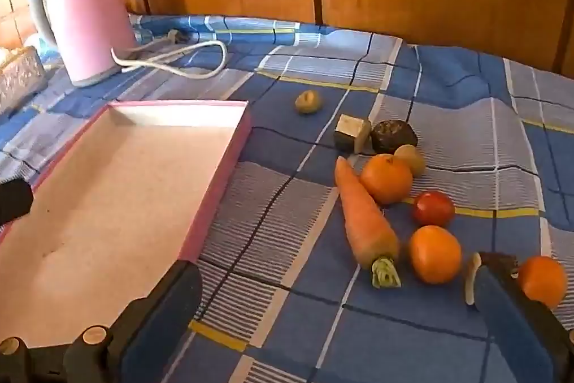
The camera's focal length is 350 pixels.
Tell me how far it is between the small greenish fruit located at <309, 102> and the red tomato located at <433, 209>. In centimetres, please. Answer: 17.4 centimetres
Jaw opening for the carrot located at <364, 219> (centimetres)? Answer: 2.7 centimetres
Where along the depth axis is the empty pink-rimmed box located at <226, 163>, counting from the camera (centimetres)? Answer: 27.2 centimetres
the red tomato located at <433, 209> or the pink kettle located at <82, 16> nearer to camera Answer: The red tomato
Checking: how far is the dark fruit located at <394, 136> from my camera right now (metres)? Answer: 0.302 metres
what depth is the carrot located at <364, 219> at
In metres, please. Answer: 0.231 metres
